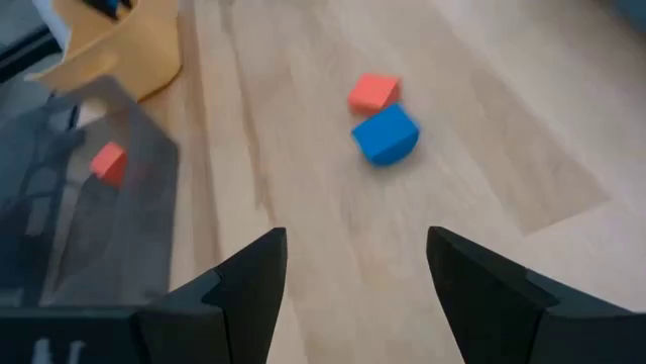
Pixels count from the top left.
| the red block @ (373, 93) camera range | 244 millimetres |
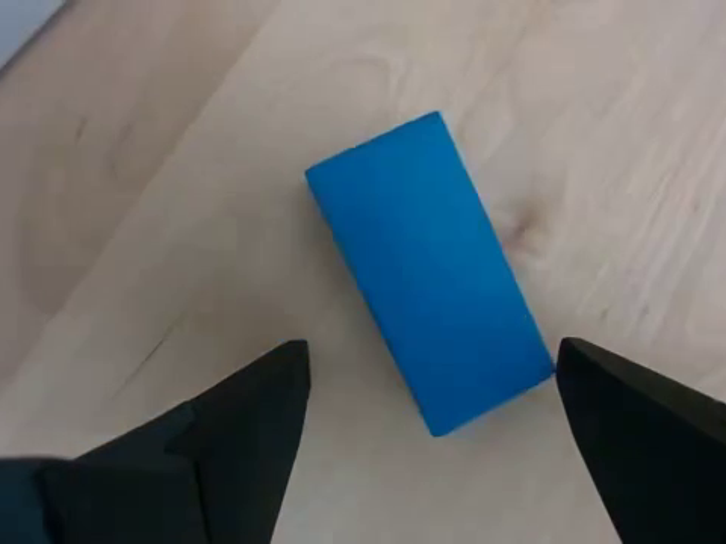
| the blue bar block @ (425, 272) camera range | 94 millimetres |
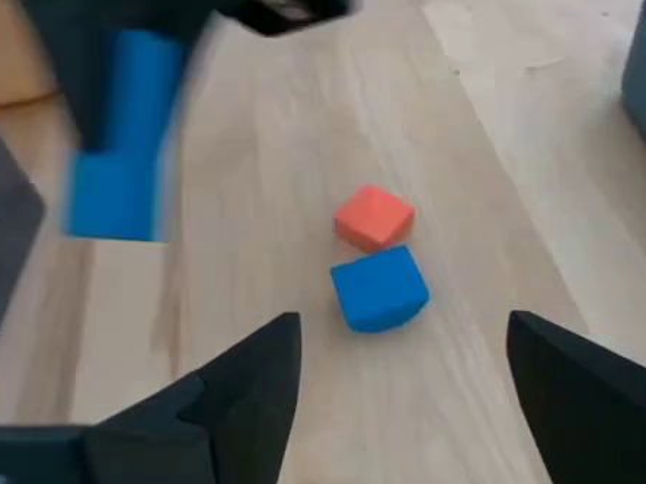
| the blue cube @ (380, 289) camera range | 207 millimetres |
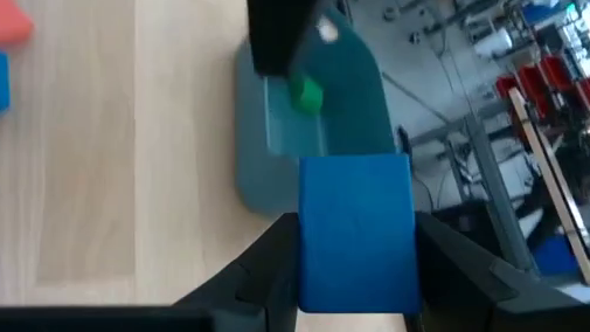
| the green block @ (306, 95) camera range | 394 millimetres |
